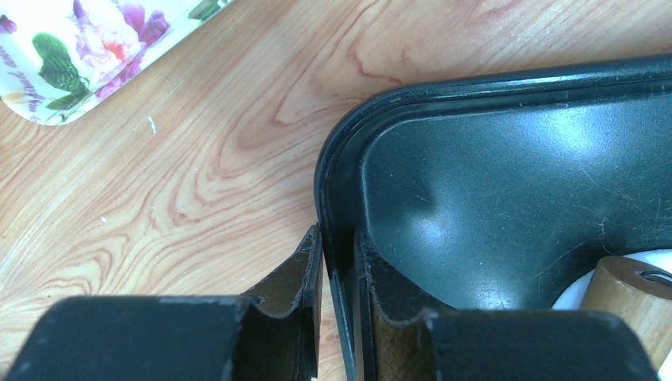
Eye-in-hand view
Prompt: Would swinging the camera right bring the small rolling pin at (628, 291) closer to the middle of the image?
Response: yes

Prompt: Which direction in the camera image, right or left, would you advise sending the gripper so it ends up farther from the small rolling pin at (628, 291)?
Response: left

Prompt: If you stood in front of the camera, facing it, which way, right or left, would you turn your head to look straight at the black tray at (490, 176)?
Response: left

